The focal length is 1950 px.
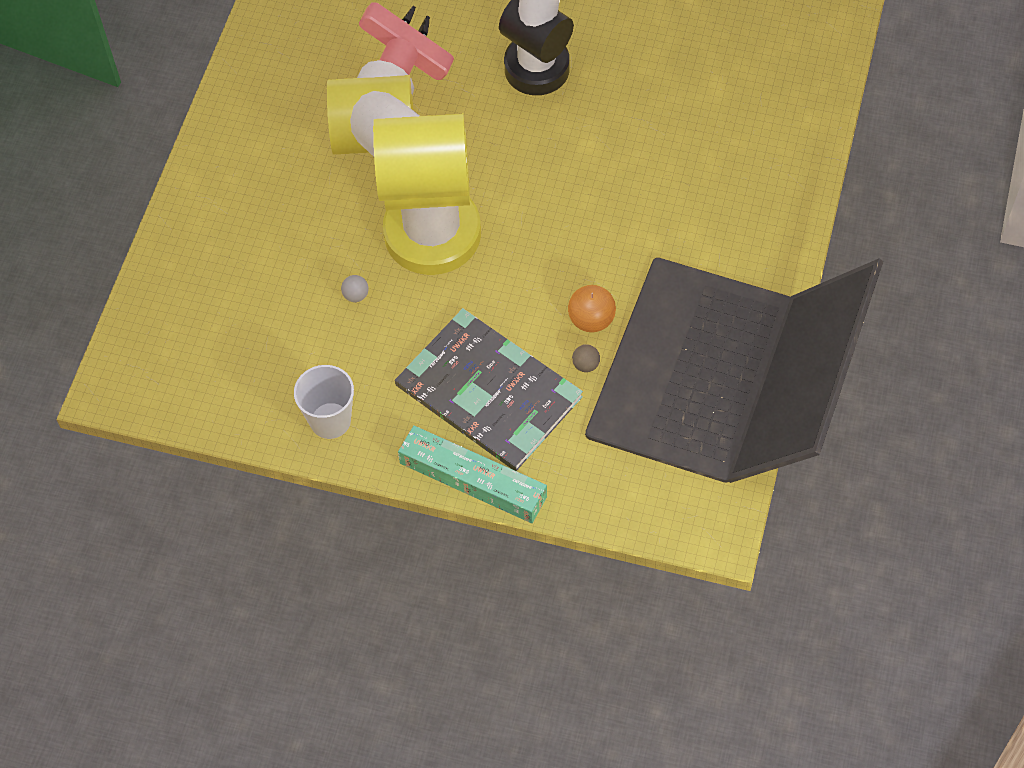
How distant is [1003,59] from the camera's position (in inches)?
155.77

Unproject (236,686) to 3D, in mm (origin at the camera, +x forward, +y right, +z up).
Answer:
(3352, -473, -519)

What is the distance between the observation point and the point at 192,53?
4.012 metres

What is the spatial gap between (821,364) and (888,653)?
899mm

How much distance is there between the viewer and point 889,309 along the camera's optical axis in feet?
12.077

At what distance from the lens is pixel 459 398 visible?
274.7 centimetres

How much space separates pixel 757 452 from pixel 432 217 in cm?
57.1

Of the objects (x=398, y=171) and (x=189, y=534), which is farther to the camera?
(x=189, y=534)

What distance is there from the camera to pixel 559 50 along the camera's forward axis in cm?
295.9

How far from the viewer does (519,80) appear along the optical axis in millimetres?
2994

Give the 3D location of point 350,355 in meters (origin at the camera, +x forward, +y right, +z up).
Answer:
(2.804, -0.232, 0.041)

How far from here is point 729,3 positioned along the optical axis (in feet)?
10.158

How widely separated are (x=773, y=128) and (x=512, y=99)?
15.86 inches

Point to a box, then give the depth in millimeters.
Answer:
(473, 474), 2664 millimeters

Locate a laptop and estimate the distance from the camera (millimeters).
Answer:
(730,370), 2764 millimeters

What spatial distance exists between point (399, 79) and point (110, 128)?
1.291m

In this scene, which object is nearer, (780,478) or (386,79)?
(386,79)

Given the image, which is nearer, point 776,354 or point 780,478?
point 776,354

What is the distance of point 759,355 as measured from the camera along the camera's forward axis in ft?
9.098
